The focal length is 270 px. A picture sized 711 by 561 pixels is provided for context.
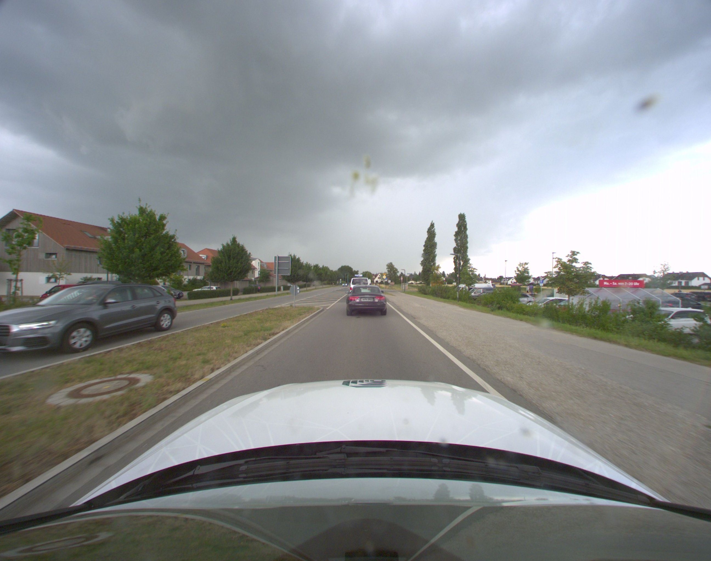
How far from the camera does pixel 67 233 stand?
111 ft

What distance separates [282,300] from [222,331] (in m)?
15.6

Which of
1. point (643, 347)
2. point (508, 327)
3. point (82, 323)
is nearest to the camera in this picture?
point (82, 323)

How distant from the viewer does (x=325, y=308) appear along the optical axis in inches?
606

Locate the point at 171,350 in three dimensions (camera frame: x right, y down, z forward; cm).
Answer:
(-411, 154, 579)

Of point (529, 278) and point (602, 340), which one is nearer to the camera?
point (602, 340)

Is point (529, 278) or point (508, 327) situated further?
point (529, 278)

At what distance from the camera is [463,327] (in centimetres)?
943

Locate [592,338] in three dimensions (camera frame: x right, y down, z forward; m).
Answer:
(7.00, 1.79, 8.03)

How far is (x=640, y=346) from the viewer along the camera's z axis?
6835mm

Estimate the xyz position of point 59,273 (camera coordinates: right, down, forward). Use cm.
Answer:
(-3610, -68, 3187)

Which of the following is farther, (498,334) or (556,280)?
(556,280)

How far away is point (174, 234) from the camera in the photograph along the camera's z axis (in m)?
18.0

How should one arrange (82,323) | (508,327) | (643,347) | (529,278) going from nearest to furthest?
(82,323)
(643,347)
(508,327)
(529,278)

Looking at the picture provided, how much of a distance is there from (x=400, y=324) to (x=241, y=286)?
1693 inches

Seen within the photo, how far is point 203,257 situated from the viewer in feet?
216

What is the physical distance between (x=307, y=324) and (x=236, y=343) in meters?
3.64

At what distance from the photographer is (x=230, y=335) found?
7291 mm

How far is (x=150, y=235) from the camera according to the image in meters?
16.9

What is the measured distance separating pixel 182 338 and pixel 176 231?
47.6 ft

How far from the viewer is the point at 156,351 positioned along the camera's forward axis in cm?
584

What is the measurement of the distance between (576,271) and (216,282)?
4554 centimetres

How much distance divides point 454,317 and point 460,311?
3.95 meters
